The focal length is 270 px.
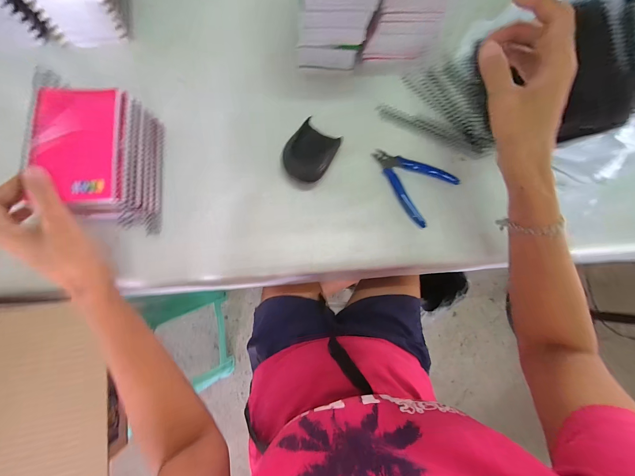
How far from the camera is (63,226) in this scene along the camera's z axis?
261 millimetres

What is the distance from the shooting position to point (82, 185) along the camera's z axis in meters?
0.277

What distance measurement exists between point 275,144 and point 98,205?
212 mm

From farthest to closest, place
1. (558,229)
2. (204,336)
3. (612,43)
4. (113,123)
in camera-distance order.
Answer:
(204,336), (612,43), (113,123), (558,229)

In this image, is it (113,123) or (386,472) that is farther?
(113,123)

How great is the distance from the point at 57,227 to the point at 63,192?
0.038 meters

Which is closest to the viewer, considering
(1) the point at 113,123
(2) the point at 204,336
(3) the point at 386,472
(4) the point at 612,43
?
(3) the point at 386,472

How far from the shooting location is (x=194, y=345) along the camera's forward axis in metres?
1.044

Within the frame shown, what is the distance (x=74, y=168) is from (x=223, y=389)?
978mm

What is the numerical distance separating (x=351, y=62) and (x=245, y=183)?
0.234 m

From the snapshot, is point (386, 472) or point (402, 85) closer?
point (386, 472)

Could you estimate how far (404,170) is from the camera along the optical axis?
0.376m

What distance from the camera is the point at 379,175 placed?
1.234 ft

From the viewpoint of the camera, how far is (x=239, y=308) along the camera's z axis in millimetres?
1091

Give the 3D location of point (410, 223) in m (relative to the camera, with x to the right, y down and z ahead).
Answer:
(0.127, -0.020, 0.369)

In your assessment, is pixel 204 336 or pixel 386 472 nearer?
pixel 386 472

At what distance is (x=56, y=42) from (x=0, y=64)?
73 millimetres

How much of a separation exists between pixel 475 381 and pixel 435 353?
165 millimetres

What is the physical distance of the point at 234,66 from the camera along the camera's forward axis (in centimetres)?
38.9

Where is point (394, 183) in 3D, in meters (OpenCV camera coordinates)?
(0.107, -0.076, 0.375)

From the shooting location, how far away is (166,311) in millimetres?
748

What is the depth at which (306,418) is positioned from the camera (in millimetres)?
279

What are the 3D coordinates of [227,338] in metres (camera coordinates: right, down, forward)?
(-0.355, 0.395, 1.064)
